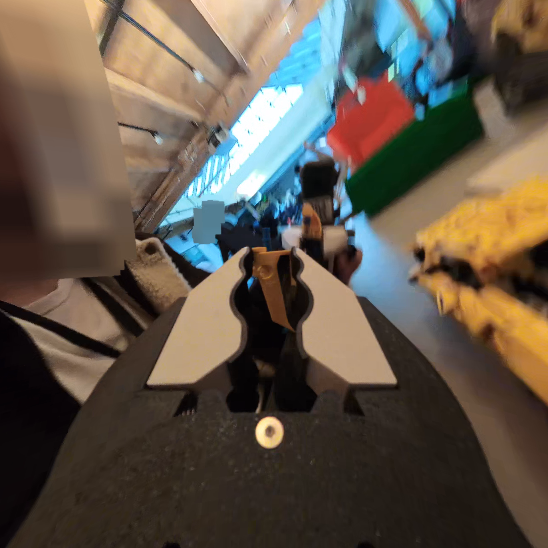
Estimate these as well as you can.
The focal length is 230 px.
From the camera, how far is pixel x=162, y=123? 163.0in
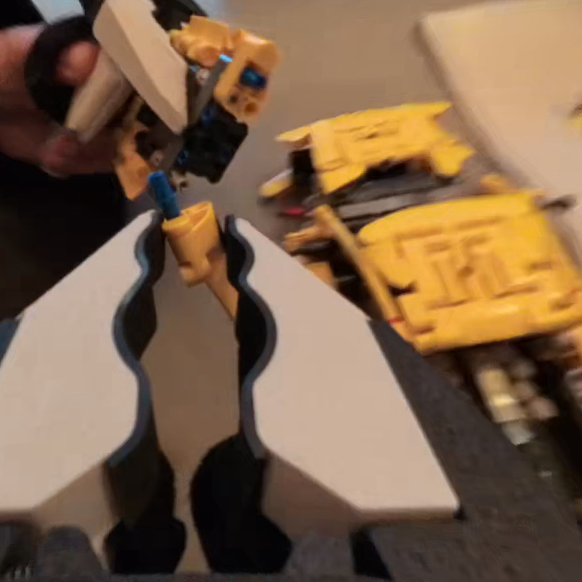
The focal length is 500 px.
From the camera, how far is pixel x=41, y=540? 2.3in
